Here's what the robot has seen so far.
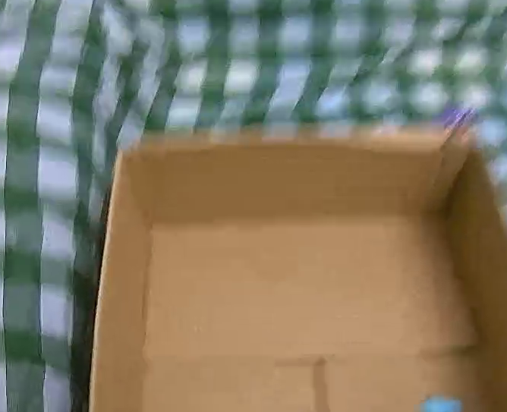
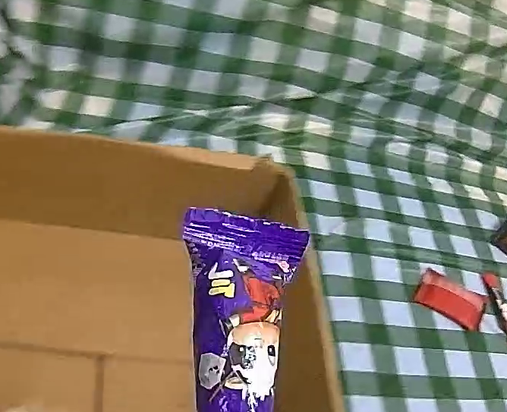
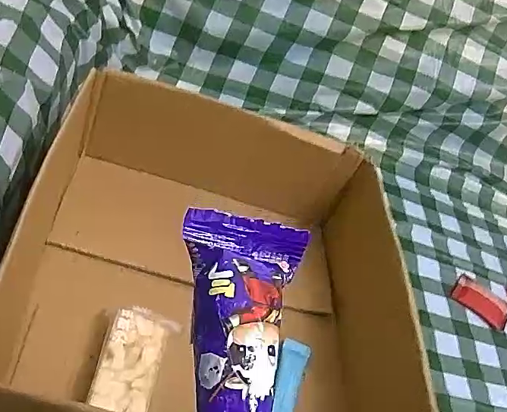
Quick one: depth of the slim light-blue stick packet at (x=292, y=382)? 425 mm.
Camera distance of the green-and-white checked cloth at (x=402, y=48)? 764 mm.
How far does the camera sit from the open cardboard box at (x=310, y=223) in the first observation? 491 mm.
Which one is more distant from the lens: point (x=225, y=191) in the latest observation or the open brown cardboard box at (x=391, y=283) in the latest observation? Point (x=225, y=191) in the latest observation.
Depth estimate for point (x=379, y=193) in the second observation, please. 691 mm.
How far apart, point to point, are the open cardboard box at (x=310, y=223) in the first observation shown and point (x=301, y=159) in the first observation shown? 75 mm.
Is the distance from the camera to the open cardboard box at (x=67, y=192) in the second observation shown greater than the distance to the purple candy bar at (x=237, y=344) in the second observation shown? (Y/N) Y.
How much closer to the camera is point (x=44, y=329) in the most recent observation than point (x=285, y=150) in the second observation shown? 323 mm.
